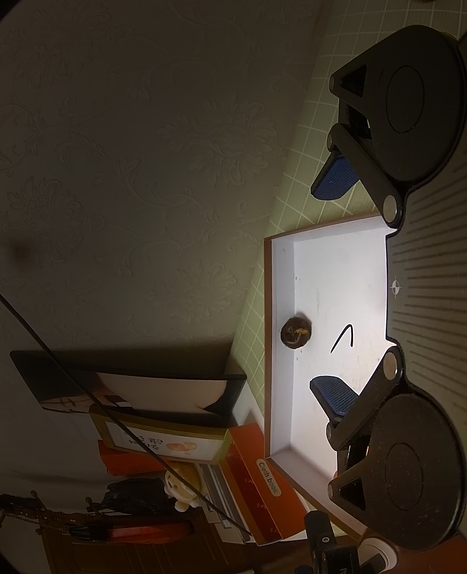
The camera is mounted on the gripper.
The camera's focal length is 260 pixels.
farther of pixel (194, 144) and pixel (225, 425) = Pixel (225, 425)
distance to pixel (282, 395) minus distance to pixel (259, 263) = -0.090 metres
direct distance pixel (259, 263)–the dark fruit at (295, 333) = 0.162 metres
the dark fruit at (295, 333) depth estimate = 0.321 metres
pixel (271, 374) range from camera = 0.349 metres
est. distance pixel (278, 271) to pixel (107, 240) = 0.249 metres
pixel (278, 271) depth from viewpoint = 0.342 metres
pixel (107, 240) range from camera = 0.351 metres
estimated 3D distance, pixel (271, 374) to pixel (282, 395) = 0.040 metres
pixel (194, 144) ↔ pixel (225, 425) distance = 0.621 metres
